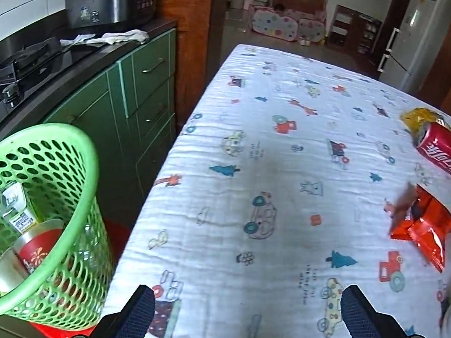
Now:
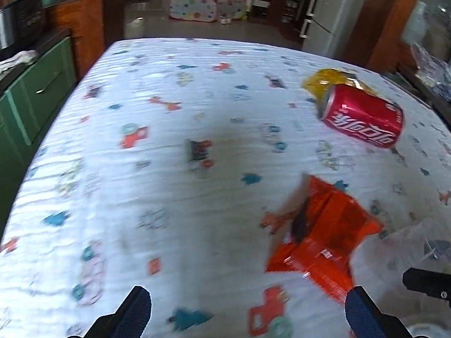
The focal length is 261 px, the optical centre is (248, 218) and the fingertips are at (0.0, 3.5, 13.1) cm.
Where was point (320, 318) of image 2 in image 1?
[420, 279]
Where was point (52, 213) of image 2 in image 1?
[219, 165]
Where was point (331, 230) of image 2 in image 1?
[435, 217]
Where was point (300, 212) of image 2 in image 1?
[414, 204]
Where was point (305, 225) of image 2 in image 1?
[419, 211]
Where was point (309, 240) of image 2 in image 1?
[422, 220]
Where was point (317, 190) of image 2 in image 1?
[421, 193]
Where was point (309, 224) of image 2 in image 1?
[421, 211]
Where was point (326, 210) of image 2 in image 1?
[431, 205]
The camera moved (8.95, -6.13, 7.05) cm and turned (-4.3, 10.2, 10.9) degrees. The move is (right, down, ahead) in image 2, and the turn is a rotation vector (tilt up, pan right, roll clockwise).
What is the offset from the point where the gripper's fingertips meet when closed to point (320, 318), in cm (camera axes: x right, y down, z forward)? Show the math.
Match in image 1: (420, 279)
Lens distortion: noticeable, but triangulation still works here
Without the rotation = (420, 279) rotated by (4.3, -10.2, -10.9) degrees = (364, 228)
Disparity in y = 228 − 318 = -90 px
Pixels from centre = 228 − 218 = 10 px
Depth = (focal length × move down − pixels from centre × move ahead) / disparity = (261 × (-6.13) − 10 × 7.05) / (-90) = (-1599.93 − 70.5) / (-90) = -1670.43 / (-90) = 18.6 cm
Right of the camera ≈ 5.5 cm
Down from the camera ≈ 7.8 cm
Offset = (right, down, depth) − fingertips = (5.5, 7.8, 18.6) − (0.0, 3.5, 13.1) = (5.5, 4.3, 5.5) cm
Between the fingers? no
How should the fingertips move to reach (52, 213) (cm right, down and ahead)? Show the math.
Match in image 1: (219, 165)
Lens distortion: too large to triangulate
Estimated depth ≈ 18.8 cm
Right of the camera ≈ -18.0 cm
Down from the camera ≈ -0.4 cm
Offset = (right, down, depth) − fingertips = (-18.0, -0.4, 18.8) − (0.0, 3.5, 13.1) = (-18.0, -3.9, 5.7) cm
Between the fingers? no
